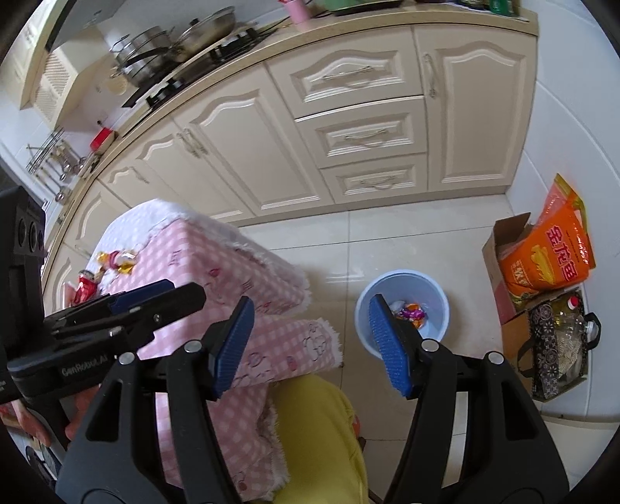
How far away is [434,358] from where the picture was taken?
0.221 feet

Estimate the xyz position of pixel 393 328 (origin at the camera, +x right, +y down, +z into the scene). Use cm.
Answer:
(3.3, 3.6, 8.9)

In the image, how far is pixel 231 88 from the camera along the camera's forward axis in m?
0.586

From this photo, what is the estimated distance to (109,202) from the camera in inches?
40.80

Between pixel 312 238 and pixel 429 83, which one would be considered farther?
pixel 312 238

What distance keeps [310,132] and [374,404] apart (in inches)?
37.06

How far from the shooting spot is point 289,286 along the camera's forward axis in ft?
1.561

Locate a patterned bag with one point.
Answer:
(558,345)

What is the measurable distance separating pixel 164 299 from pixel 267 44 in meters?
0.674

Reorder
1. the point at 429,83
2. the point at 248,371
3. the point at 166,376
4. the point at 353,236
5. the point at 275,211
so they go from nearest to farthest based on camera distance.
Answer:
the point at 166,376 < the point at 248,371 < the point at 429,83 < the point at 353,236 < the point at 275,211

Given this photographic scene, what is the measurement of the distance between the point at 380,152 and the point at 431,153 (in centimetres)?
18.4

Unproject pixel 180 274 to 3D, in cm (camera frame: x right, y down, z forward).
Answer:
(-15.1, 4.1, 24.3)

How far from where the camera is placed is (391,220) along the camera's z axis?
39.27 inches

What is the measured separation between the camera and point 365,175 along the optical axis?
86.7 centimetres

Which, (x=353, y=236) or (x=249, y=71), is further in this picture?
(x=353, y=236)

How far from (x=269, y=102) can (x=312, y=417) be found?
0.779 metres

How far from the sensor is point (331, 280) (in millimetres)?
965

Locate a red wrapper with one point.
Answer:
[86, 287]

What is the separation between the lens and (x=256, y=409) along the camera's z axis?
26.9cm
